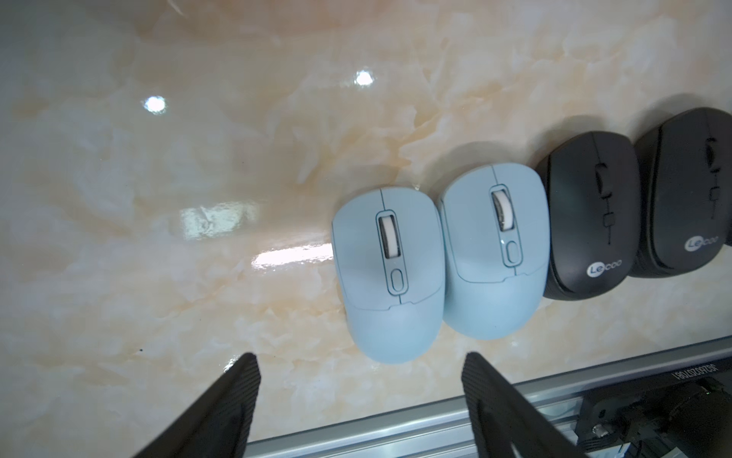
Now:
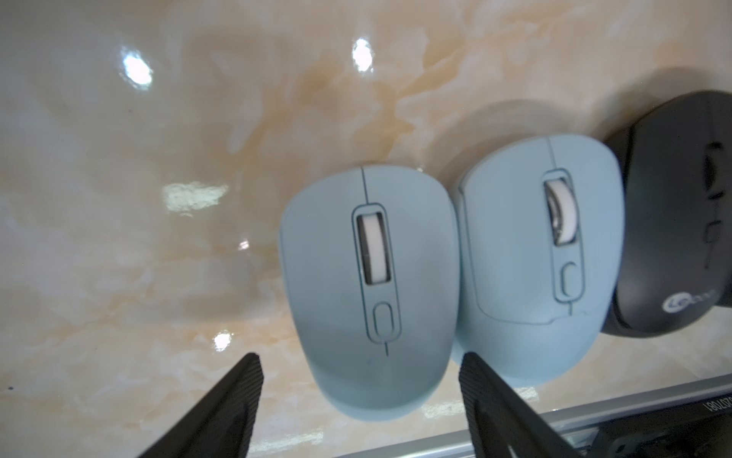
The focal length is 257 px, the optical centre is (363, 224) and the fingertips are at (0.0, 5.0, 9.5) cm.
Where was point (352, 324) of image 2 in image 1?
[378, 282]
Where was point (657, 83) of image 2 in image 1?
[568, 125]
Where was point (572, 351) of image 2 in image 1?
[523, 303]
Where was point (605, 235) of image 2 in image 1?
[535, 224]
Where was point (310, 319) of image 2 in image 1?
[351, 282]
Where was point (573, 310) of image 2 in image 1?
[517, 272]
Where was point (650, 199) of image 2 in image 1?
[565, 200]
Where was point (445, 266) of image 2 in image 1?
[435, 248]
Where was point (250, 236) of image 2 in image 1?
[308, 237]
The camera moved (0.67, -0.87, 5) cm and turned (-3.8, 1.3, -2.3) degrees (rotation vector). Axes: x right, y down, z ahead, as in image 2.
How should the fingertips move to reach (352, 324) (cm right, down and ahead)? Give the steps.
Same point in image 1: (378, 282)
Lens distortion: small
With the camera's turn undone = (378, 282) rotated by (3.8, -1.3, 2.3) degrees = (370, 265)
Disparity in y = 265 - 324 = -59 px
Pixels from centre = 265 - 224 = 41 px
Depth = (focal length × move down - pixels from centre × move ahead) / disparity = (257 × (-0.87) - 41 × 5) / (-59) = (-223.59 - 205) / (-59) = -428.59 / (-59) = 7.3 cm
Right of the camera ≈ -0.3 cm
Down from the camera ≈ 2.6 cm
Offset = (right, down, depth) - fingertips = (-0.3, 2.6, 7.3) - (0.0, 5.0, 9.5) = (-0.3, -2.4, -2.2) cm
Is that point where the fingertips would close? no
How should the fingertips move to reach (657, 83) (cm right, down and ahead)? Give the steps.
Same point in image 1: (568, 125)
Lens distortion: small
With the camera's turn undone = (568, 125) rotated by (3.8, -1.3, 2.3) degrees = (568, 115)
Disparity in x = 568 - 657 = -89 px
Pixels from centre = 568 - 363 = 205 px
Depth = (focal length × move right - pixels from centre × move ahead) / disparity = (257 × 0.67 - 205 × 5) / (-89) = (172.19 - 1025) / (-89) = -852.81 / (-89) = 9.6 cm
Right of the camera ≈ 11.1 cm
Down from the camera ≈ -4.9 cm
Offset = (right, down, depth) - fingertips = (11.1, -4.9, 9.6) - (0.0, 5.0, 9.5) = (11.1, -9.9, 0.1) cm
Is that point where the fingertips would close? no
